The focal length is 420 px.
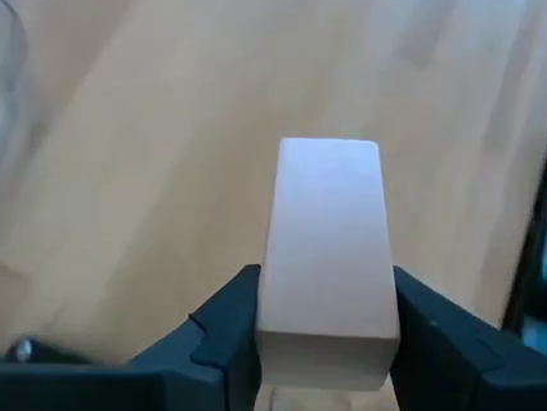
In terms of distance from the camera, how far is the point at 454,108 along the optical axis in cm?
46.5

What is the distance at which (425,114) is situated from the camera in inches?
17.67

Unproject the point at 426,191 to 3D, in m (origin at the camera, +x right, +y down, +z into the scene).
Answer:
(0.161, -0.015, 0.435)

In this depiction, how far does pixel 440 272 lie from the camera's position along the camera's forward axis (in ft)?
1.398

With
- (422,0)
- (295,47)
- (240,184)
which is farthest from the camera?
(422,0)

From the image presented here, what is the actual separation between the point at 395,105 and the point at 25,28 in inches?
13.47

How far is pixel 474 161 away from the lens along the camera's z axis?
1.521 ft

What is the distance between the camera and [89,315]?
312mm

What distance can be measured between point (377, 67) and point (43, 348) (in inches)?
15.38

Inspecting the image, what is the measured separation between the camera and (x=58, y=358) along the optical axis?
28.6 cm

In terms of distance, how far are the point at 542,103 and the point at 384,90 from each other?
23.6 cm

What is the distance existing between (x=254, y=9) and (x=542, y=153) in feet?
1.259

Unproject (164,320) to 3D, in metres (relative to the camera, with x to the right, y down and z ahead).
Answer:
(-0.087, 0.091, 0.330)

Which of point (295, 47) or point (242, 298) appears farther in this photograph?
point (295, 47)

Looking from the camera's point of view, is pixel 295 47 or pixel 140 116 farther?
pixel 295 47

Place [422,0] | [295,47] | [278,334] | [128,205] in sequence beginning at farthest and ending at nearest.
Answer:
[422,0] > [295,47] > [128,205] > [278,334]

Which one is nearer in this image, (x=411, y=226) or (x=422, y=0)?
(x=411, y=226)

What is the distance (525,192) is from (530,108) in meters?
0.108

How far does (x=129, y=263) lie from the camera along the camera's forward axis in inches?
12.88

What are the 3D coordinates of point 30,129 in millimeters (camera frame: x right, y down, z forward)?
(-185, -58, 318)

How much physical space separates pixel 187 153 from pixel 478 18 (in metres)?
0.393

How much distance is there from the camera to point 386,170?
16.60 inches

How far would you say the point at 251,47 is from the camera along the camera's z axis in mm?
391
